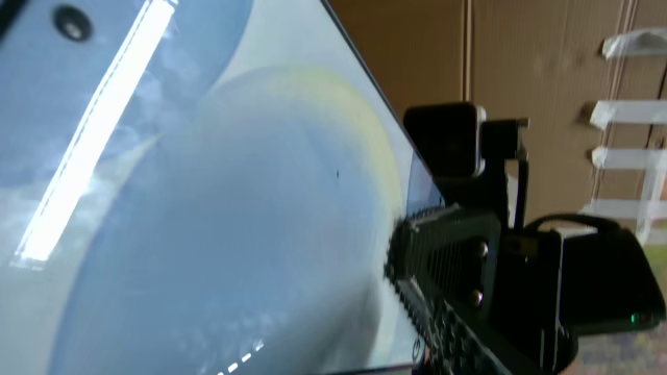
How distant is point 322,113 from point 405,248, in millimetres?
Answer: 54 millimetres or so.
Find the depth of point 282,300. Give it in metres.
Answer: Close to 0.061 metres.
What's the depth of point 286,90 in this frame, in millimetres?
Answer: Around 58 millimetres.
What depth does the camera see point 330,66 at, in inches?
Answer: It's 2.7 inches away.
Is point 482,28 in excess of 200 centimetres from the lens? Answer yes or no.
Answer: No
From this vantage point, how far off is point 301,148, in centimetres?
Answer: The camera is 6.3 centimetres from point 301,148.
